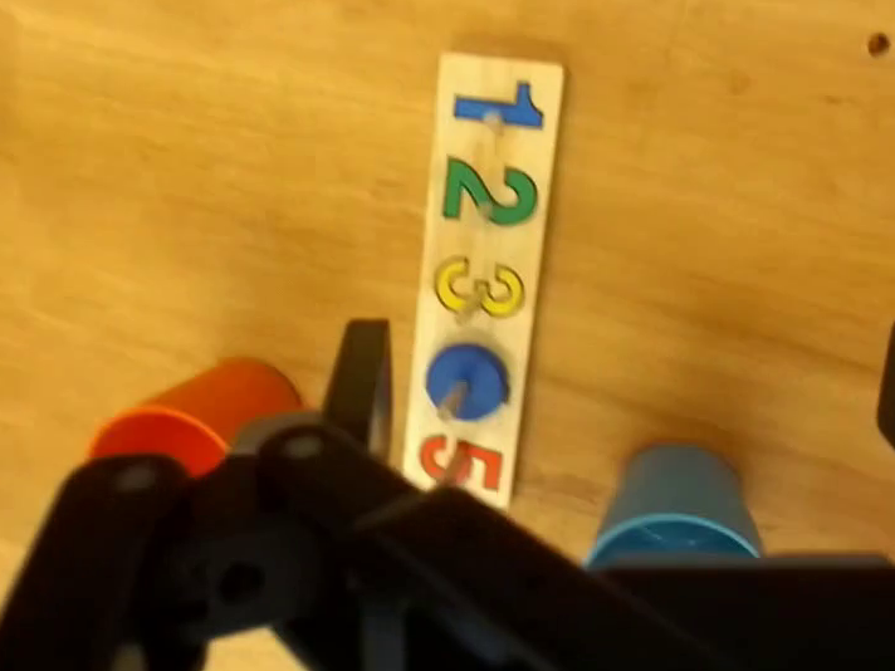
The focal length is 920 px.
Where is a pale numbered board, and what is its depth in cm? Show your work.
Pixel: (495, 135)
Endpoints: (422, 274), (539, 286)
Apparent size = sqrt((539 - 422)^2 + (286 - 274)^2) = 118 px
True size: about 5.4 cm
Distance = focal length * true size / apparent size = 920 * 5.4 / 118 = 42.1 cm
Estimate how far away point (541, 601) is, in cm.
8.1
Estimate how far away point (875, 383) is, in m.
0.399
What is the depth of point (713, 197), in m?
0.393
